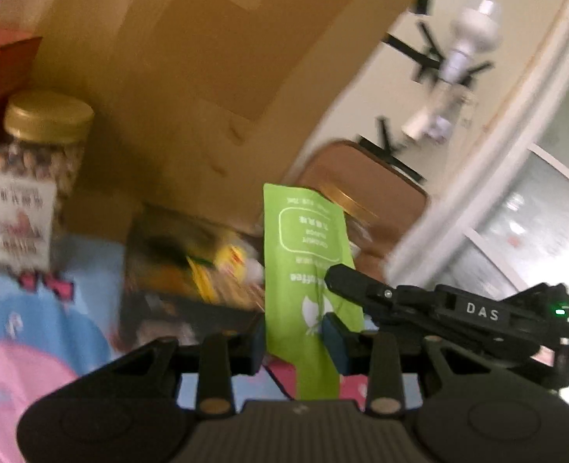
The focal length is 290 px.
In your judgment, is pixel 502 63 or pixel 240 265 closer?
pixel 240 265

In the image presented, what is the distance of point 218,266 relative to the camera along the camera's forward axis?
0.291 metres

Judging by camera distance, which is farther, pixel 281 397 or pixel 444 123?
pixel 444 123

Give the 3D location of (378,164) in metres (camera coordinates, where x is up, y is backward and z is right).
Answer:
(0.117, -0.468, 0.160)

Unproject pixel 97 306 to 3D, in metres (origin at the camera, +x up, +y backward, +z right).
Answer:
(-0.066, -0.221, -0.176)

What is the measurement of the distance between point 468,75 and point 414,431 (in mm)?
537

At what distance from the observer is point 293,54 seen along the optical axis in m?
0.310

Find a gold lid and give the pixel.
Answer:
(49, 118)

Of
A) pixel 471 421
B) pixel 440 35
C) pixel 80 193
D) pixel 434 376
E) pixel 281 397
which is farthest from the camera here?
pixel 440 35

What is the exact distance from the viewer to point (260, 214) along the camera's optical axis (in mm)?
455

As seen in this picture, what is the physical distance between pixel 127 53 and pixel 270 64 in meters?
0.172

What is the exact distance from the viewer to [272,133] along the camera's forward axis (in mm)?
376

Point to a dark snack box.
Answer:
(184, 268)

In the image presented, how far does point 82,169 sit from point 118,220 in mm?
84

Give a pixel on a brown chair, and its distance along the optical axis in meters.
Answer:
[370, 187], 0.494 meters

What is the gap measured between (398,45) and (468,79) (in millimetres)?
146

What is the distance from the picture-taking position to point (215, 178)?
0.386m

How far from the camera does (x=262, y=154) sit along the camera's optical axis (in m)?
0.391

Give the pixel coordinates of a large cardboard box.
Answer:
[169,82]

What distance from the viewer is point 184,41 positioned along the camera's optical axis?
0.832ft

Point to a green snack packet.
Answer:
(305,265)

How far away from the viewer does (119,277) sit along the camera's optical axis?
26.7 cm
